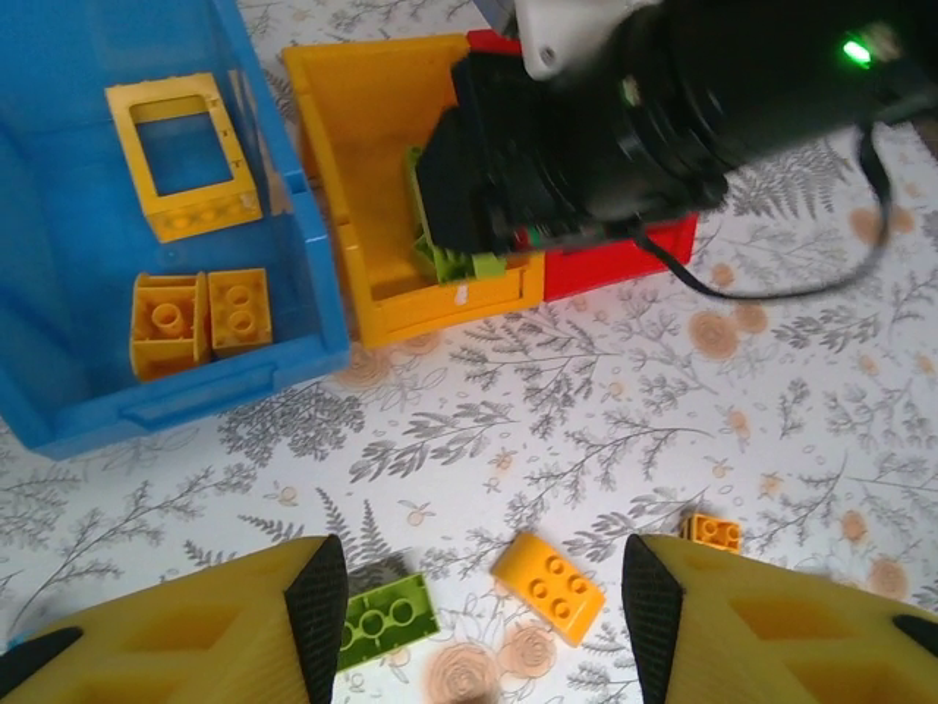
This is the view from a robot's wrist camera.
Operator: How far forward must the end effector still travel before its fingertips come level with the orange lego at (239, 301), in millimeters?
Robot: 244 millimeters.
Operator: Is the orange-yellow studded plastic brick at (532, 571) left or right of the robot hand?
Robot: Right.
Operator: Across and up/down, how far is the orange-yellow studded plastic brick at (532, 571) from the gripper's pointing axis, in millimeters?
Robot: 30 millimeters to the right; 177 millimeters down.
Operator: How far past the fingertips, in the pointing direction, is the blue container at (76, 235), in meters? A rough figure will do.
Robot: 0.27 meters.
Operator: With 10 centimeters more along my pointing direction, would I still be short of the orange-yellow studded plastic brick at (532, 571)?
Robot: Yes.
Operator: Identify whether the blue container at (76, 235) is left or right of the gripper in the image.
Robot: Left.
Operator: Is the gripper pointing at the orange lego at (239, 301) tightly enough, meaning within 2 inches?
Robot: No.
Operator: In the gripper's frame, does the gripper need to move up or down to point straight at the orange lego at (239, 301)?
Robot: Down.
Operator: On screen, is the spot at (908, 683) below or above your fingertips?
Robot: Below.
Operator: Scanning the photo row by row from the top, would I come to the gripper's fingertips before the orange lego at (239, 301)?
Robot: No.
